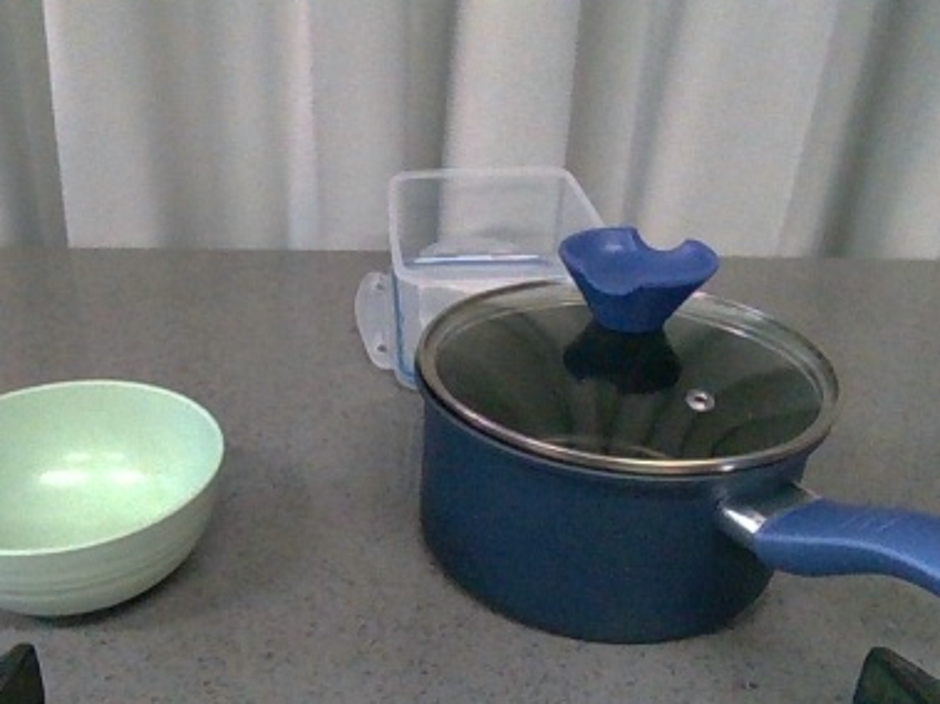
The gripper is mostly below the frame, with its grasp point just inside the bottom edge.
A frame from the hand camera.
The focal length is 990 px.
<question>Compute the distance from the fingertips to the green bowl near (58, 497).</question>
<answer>About 39.0 cm</answer>
